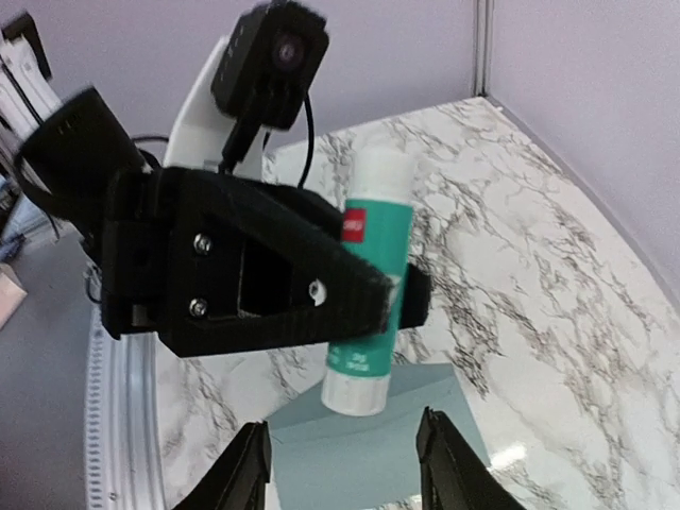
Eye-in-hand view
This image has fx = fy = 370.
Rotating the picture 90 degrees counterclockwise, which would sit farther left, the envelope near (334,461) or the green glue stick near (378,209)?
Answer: the green glue stick
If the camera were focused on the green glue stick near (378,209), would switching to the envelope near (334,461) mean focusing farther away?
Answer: yes
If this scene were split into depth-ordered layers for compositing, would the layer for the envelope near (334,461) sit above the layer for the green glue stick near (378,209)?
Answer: no
